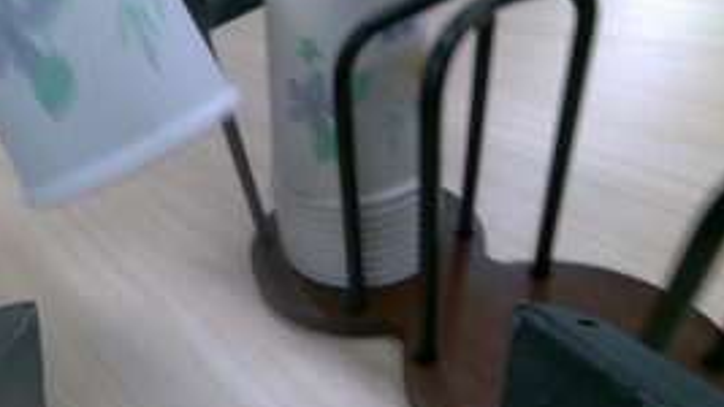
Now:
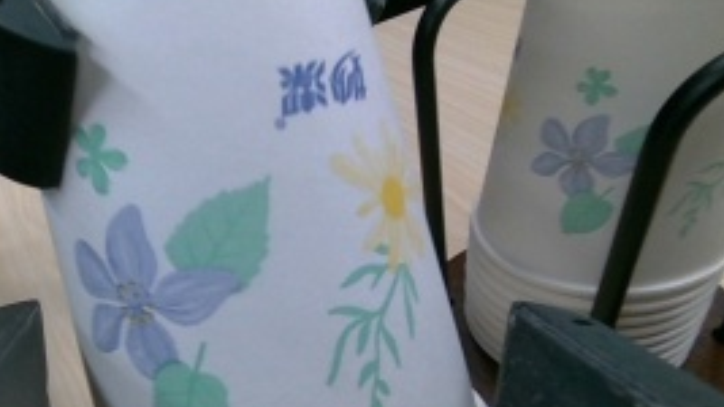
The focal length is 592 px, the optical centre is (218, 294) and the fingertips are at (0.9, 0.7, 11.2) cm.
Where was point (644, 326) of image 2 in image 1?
[387, 227]
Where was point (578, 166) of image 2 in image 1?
[314, 111]
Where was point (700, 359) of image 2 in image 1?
[447, 257]
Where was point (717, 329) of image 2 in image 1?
[458, 228]
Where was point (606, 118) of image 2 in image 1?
[321, 74]
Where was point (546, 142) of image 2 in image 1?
[291, 96]
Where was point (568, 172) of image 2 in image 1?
[309, 116]
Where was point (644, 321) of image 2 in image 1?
[385, 222]
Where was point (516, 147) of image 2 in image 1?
[277, 103]
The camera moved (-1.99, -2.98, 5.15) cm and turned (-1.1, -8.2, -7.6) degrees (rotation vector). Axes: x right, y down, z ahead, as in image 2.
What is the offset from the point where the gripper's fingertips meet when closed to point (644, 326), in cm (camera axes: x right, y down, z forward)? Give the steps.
Same point in image 1: (387, 227)
Lens distortion: small
With the camera's turn undone = (387, 227) rotated by (1.1, 8.2, 7.6) degrees = (492, 242)
Parallax in x = 492 − 644 = -152 px
Pixels from centre = 492 − 218 = 274 px
Depth = (focal length × move right − pixels from centre × move ahead) ÷ parallax = (592 × (-1.99) − 274 × 5.15) ÷ (-152) = (-1178.08 − 1411.1) ÷ (-152) = -2589.18 ÷ (-152) = 17.0 cm
Right of the camera ≈ 12.4 cm
Down from the camera ≈ 0.9 cm
Offset = (right, down, depth) − fingertips = (12.4, 0.9, 17.0) − (0.9, 0.7, 11.2) = (11.5, 0.2, 5.8) cm
Between the fingers? no
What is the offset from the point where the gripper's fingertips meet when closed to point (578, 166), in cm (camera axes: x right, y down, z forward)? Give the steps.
Same point in image 1: (314, 111)
Lens distortion: small
With the camera's turn undone = (314, 111) rotated by (1.1, 8.2, 7.6) degrees = (430, 112)
Parallax in x = 430 − 578 = -148 px
Pixels from centre = 430 − 218 = 212 px
Depth = (focal length × move right − pixels from centre × move ahead) ÷ parallax = (592 × (-1.99) − 212 × 5.15) ÷ (-148) = (-1178.08 − 1091.8) ÷ (-148) = -2269.88 ÷ (-148) = 15.3 cm
Right of the camera = (x − centre x) × depth ÷ focal length = (578 − 218) × 15.3 ÷ 592 = 9.3 cm
Down from the camera = (y − centre y) × depth ÷ focal length = (166 − 294) × 15.3 ÷ 592 = -3.3 cm
Offset = (right, down, depth) − fingertips = (9.3, -3.3, 15.3) − (0.9, 0.7, 11.2) = (8.4, -4.0, 4.1) cm
Between the fingers? no
